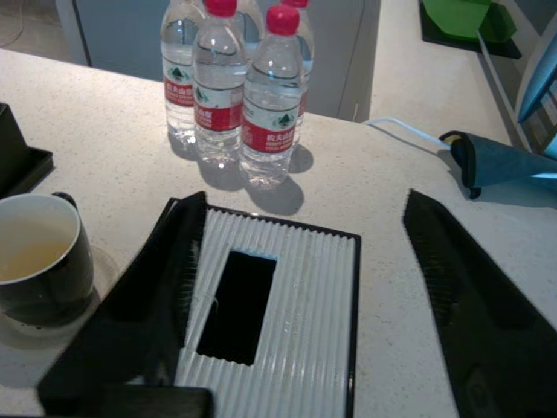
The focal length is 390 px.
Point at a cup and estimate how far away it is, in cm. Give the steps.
Position in the image: (19, 249)
Opposite edges: (2, 199), (44, 326)
Size in pixels = √((44 - 2)² + (326 - 199)²) = 134 px
True size ≈ 11.1 cm
Depth = focal length · true size / size in pixels = 390 · 11.1 / 134 = 32.3 cm
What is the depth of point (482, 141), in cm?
50.8
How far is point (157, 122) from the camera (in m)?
0.57
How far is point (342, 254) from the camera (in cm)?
24.3
